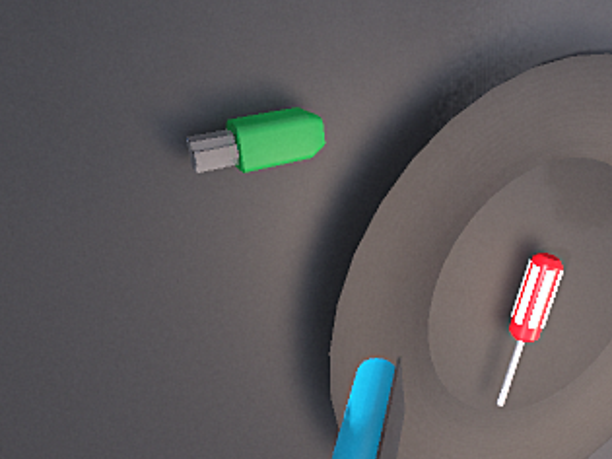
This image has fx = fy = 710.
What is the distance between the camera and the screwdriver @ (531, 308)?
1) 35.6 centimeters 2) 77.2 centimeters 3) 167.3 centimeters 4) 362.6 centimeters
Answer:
1)
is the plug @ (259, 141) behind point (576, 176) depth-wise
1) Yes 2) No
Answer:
2)
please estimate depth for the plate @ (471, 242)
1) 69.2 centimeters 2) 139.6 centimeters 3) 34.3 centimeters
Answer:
3)
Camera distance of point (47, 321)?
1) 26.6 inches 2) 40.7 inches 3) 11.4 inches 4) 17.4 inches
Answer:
3)
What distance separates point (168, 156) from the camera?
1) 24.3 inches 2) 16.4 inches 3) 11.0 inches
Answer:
3)
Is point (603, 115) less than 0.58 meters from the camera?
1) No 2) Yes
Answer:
2)
